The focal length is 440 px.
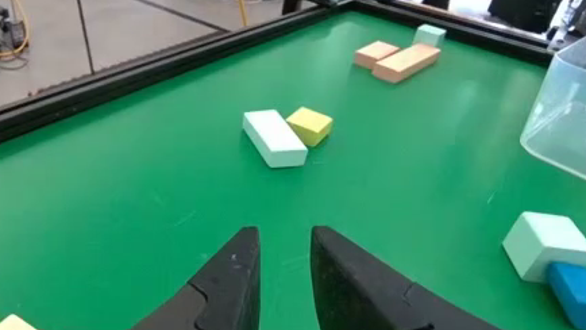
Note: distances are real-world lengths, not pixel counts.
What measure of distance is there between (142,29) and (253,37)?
2.382 m

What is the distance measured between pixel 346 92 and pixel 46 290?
330 mm

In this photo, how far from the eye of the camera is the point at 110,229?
24.5cm

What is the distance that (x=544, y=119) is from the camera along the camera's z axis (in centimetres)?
38.4

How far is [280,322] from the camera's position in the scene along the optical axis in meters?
0.217

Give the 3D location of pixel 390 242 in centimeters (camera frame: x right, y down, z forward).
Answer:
(5.9, 4.8, 27.9)

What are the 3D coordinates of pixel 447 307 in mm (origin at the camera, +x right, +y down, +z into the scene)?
(23, 22, 68)

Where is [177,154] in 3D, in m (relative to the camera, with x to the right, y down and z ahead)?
(-0.086, -0.008, 0.317)

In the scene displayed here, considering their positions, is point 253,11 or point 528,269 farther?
point 253,11

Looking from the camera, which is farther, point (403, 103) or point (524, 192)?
point (403, 103)

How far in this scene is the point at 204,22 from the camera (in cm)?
284.8

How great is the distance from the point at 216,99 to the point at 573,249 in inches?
11.18

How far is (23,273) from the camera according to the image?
0.687 feet

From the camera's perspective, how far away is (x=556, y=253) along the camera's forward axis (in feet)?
0.843

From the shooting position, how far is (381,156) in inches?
14.20

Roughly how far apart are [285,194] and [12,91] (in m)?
2.012

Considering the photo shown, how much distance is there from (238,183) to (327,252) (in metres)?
0.216

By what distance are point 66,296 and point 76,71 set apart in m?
2.166

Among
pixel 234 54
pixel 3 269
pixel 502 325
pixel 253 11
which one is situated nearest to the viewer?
pixel 3 269

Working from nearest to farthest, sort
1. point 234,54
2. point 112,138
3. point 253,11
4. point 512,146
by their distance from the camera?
point 112,138 < point 512,146 < point 234,54 < point 253,11

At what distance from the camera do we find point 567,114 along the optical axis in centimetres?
37.0

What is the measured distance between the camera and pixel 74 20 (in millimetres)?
2575

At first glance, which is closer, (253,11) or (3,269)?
(3,269)
